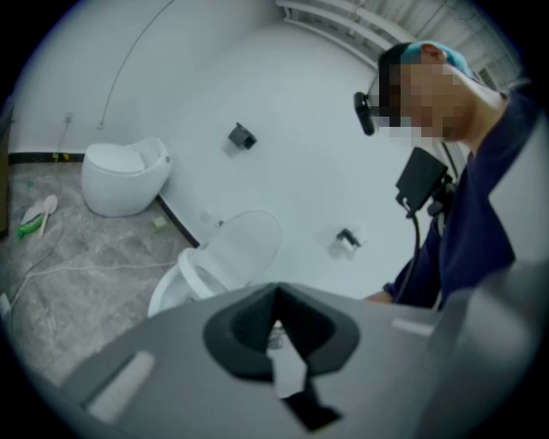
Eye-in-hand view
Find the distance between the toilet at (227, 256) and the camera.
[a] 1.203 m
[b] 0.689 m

[b] 0.689 m

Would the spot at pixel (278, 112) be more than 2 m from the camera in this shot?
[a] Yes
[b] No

[b] No

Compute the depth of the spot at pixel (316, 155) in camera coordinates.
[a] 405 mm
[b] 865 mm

[b] 865 mm

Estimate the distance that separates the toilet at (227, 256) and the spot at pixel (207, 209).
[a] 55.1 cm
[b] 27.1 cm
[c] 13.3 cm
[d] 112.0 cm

[a] 55.1 cm

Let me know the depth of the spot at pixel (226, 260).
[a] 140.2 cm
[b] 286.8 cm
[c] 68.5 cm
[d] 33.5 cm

[c] 68.5 cm

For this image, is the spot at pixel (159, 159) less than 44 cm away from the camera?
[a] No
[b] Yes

[a] No

